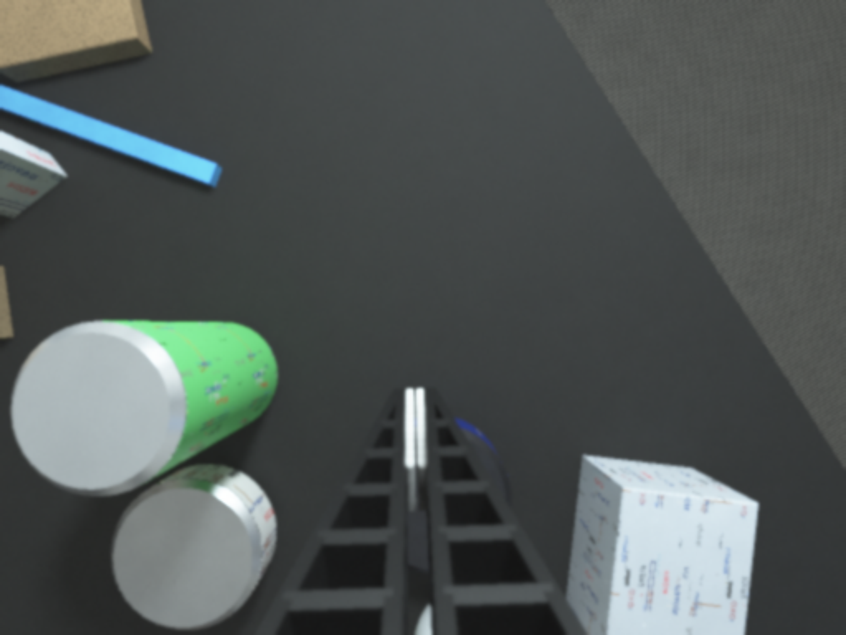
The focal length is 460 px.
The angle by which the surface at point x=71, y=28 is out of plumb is 90 degrees.
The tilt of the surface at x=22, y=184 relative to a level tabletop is 90 degrees.
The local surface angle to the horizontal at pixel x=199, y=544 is 0 degrees.
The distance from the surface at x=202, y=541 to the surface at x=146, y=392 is 13.0 cm.
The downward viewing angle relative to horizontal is 89 degrees.
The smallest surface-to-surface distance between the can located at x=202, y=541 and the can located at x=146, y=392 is 2.2 cm.
